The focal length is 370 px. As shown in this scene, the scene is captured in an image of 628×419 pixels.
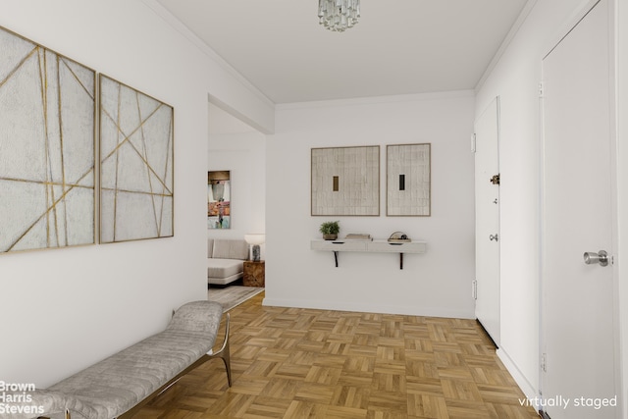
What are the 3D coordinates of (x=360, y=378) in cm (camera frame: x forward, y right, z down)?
(276, 34, 125)

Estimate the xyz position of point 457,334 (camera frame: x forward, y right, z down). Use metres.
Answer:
(3.83, 1.47, 1.28)

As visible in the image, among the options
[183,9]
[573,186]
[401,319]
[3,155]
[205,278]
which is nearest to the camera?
[3,155]

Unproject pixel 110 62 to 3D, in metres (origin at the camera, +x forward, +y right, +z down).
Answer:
(2.23, -1.22, -0.88)

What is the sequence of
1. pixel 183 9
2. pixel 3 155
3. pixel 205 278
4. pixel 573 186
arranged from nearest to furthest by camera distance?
1. pixel 3 155
2. pixel 573 186
3. pixel 183 9
4. pixel 205 278

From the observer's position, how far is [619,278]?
1485 millimetres

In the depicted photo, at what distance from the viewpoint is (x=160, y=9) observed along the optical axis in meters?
2.66

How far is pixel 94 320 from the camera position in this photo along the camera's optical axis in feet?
6.93

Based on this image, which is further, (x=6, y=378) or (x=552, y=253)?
(x=552, y=253)

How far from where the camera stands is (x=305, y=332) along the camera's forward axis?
3875 millimetres

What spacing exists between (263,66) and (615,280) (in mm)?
3324

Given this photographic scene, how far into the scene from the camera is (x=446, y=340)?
3.63 meters

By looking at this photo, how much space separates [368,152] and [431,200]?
3.21 ft

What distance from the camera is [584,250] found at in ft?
5.82

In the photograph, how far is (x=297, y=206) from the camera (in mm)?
4984

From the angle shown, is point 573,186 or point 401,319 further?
point 401,319

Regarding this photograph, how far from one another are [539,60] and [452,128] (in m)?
2.18

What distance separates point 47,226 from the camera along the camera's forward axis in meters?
1.80

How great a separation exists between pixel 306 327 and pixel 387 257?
135cm

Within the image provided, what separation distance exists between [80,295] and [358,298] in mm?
3351

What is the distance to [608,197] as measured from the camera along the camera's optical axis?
1567 mm

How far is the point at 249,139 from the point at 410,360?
4.94 metres
